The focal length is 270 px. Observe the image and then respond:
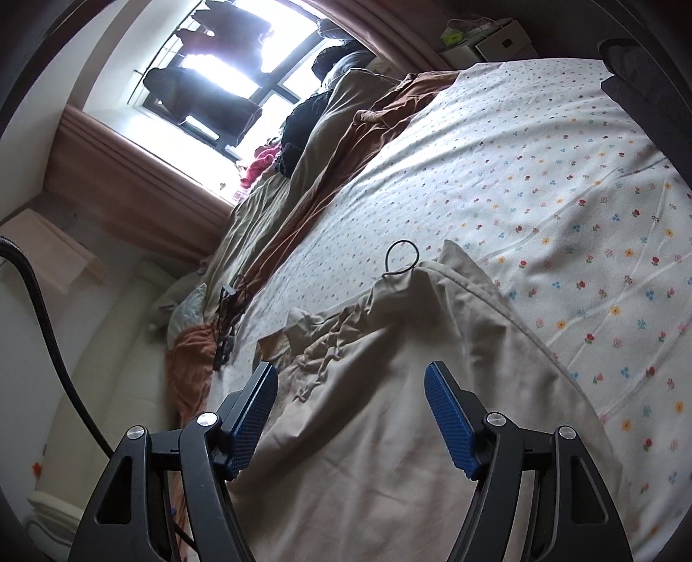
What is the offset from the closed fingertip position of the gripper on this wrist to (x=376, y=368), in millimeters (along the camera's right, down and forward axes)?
(24, 30, 112)

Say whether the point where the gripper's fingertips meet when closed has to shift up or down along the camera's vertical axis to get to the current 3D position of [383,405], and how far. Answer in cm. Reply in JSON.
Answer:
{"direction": "down", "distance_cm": 5.7}

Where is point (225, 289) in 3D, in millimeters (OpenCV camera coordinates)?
(-482, -28, 964)

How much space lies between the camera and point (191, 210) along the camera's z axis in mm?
1372

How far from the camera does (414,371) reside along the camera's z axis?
0.704ft

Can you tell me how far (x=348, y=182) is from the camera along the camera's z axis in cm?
67.5

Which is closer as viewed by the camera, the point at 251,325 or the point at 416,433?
the point at 416,433

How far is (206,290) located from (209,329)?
0.774 feet

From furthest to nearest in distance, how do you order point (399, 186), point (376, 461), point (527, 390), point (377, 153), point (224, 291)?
point (224, 291) → point (377, 153) → point (399, 186) → point (376, 461) → point (527, 390)

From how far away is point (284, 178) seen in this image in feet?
3.971

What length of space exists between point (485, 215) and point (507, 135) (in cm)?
14.7

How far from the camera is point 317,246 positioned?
2.046 ft

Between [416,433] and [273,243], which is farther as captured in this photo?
[273,243]

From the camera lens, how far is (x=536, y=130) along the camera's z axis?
0.223m

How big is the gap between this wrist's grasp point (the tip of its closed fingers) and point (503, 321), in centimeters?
11.7

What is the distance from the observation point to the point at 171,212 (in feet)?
4.392

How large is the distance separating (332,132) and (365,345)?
2.762 feet

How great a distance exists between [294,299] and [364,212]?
0.766 ft

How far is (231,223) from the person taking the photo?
139.5cm

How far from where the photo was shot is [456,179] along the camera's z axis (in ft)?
1.062

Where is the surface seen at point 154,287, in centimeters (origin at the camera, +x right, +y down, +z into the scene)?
(-134.8, -6.7, 148.6)

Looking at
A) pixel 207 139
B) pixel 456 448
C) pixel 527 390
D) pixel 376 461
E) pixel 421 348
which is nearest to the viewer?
pixel 456 448

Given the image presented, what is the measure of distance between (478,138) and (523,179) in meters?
0.143

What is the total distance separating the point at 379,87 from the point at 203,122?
133.8cm

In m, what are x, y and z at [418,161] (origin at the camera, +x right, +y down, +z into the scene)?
(0.126, -0.246, 0.427)

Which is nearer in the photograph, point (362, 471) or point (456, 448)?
point (456, 448)

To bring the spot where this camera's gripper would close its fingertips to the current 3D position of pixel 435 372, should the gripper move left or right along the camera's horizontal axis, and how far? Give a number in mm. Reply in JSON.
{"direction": "right", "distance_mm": 35}
